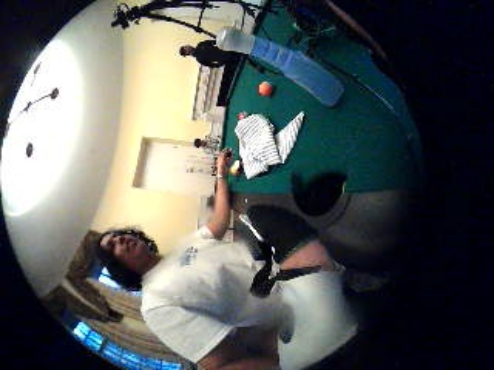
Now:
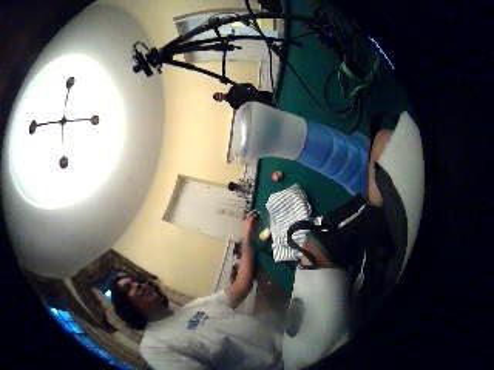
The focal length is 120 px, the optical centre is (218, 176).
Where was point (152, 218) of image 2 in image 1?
[121, 186]
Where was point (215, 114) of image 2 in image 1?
[178, 70]
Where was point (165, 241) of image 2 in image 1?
[140, 207]
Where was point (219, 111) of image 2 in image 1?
[183, 66]
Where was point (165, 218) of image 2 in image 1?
[135, 184]
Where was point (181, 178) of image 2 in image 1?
[145, 140]
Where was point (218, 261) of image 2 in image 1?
[193, 219]
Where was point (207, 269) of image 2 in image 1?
[185, 226]
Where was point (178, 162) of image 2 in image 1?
[141, 124]
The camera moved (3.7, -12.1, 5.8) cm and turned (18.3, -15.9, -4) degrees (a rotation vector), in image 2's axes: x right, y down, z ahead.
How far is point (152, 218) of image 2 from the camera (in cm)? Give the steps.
Match in image 1: (121, 186)
Lens distortion: too large to triangulate
Estimated depth ~ 304.9 cm
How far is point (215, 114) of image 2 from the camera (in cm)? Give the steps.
Match in image 1: (178, 70)
Lens distortion: too large to triangulate
Estimated depth ~ 315.5 cm
